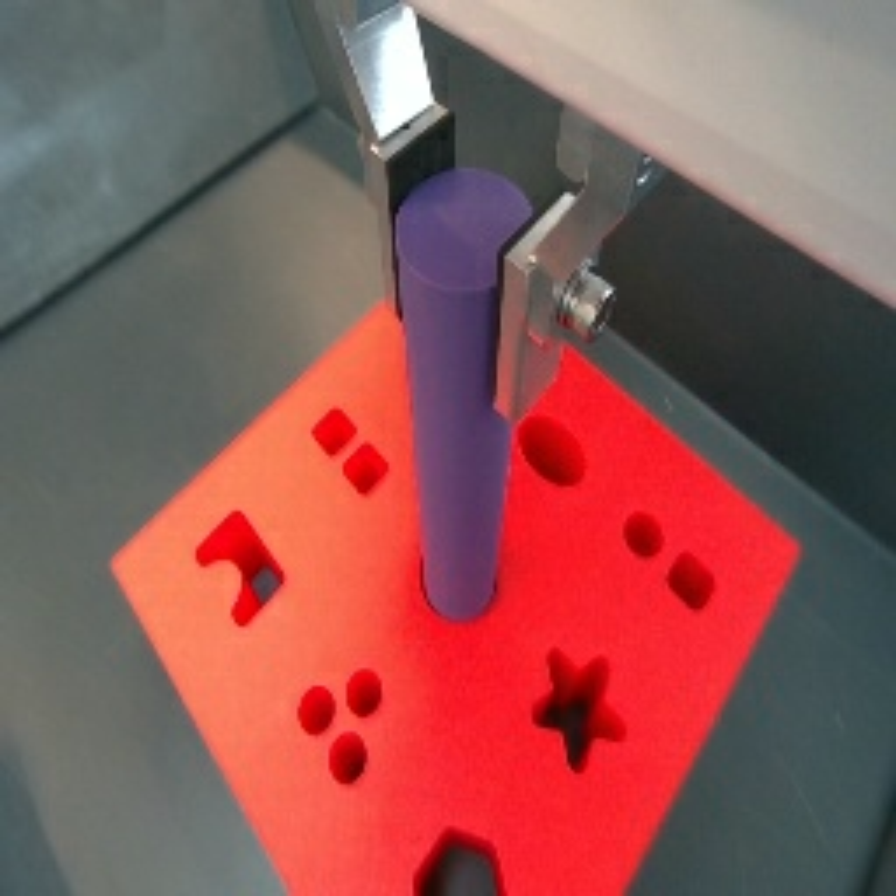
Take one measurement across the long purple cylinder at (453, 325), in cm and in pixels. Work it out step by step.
Physical size ≈ 14.0 cm
Endpoints: (429, 598), (467, 169)
Size in the image = √((467 - 429)² + (598 - 169)²) = 431 px
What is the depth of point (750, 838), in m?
0.242
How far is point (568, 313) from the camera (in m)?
0.113
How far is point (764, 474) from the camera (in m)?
0.320
